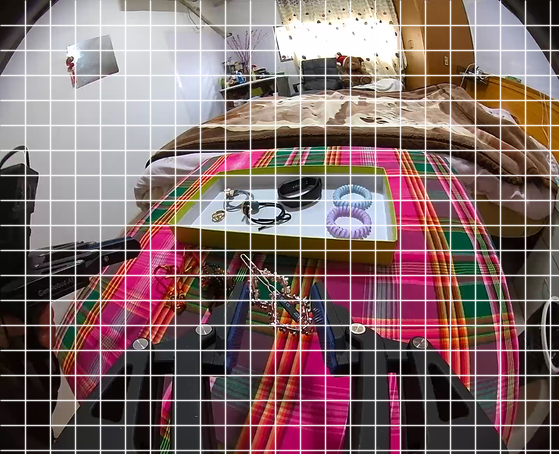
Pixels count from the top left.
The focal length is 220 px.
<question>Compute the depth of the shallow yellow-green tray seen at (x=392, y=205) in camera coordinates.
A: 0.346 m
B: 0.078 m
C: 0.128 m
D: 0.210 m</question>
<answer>D: 0.210 m</answer>
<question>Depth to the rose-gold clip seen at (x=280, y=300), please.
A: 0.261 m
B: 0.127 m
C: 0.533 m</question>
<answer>B: 0.127 m</answer>
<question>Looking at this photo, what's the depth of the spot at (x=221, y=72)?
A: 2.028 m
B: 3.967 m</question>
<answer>A: 2.028 m</answer>
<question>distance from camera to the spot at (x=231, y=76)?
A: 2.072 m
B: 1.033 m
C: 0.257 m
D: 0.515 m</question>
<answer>A: 2.072 m</answer>
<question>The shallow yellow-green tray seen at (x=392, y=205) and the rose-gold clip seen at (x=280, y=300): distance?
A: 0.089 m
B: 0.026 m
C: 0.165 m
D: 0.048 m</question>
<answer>C: 0.165 m</answer>
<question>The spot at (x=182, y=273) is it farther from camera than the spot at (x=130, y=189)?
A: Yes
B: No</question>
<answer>B: No</answer>
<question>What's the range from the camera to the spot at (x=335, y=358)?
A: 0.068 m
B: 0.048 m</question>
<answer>A: 0.068 m</answer>
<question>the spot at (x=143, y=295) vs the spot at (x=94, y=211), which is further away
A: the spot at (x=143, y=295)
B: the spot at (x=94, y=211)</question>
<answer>B: the spot at (x=94, y=211)</answer>
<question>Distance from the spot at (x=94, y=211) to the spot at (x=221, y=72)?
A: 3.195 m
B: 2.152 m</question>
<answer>B: 2.152 m</answer>
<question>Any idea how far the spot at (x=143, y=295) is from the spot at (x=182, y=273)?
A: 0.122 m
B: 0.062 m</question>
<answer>B: 0.062 m</answer>
